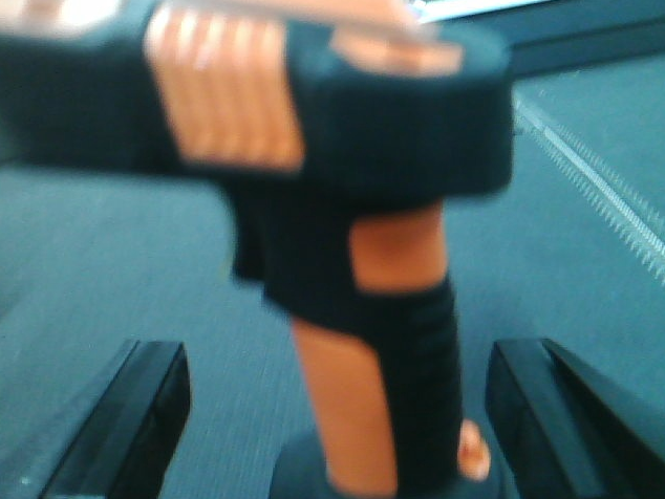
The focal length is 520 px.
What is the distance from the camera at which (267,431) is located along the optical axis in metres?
0.22

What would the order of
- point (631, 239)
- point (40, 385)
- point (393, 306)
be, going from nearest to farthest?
1. point (393, 306)
2. point (40, 385)
3. point (631, 239)

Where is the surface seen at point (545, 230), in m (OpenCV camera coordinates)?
(0.139, -0.013, 0.340)

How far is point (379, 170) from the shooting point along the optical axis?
9.1cm

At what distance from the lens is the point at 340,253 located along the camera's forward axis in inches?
4.15

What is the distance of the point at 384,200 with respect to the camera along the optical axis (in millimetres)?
98

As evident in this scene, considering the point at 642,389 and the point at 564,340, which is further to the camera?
the point at 564,340

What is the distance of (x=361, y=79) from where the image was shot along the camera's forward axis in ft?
0.28

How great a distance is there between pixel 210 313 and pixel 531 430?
236mm

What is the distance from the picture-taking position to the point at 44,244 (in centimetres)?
42.6

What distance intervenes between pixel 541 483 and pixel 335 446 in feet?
0.19

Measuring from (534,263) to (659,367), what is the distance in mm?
94

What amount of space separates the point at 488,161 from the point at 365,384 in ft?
0.18

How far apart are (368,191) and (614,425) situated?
5.3 cm

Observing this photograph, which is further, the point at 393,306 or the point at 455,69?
the point at 393,306

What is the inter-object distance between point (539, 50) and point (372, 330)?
0.67 meters

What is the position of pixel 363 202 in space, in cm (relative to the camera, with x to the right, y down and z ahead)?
(0.6, -0.9, 10.0)

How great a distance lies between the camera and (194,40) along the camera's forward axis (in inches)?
3.30

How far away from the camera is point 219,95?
89 millimetres

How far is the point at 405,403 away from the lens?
0.11 metres

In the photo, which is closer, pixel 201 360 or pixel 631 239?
pixel 201 360

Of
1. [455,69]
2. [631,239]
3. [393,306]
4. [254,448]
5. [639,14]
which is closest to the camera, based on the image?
[455,69]

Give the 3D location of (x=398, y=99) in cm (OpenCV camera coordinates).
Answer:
(1.1, -2.5, 8.5)
